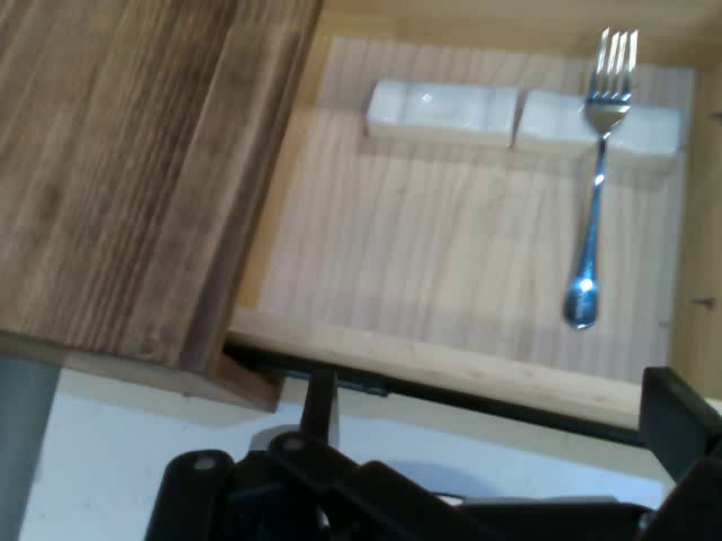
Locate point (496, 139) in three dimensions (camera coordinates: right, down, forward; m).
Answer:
(0.096, -0.093, 0.486)

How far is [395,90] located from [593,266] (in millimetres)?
191

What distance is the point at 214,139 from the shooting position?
15.90 inches

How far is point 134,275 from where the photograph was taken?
14.92 inches

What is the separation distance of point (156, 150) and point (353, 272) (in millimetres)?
154

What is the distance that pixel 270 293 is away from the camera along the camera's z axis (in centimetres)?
48.2

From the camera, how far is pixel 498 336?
44.8 cm

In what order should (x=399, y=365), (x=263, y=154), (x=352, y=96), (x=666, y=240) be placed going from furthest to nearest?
(x=352, y=96) > (x=666, y=240) > (x=263, y=154) > (x=399, y=365)

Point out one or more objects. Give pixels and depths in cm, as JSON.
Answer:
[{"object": "fork", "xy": [592, 203], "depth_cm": 46.7}]

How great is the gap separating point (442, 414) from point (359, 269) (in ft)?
0.372

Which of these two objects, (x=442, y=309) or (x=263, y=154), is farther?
(x=442, y=309)

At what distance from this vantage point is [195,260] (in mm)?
376

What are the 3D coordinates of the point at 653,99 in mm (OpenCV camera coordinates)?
(210, -123, 495)

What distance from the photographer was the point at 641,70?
505mm

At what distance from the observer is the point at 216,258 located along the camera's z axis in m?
0.375

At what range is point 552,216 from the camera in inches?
18.55

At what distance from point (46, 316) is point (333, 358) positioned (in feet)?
0.525

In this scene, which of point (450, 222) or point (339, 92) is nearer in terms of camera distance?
point (450, 222)
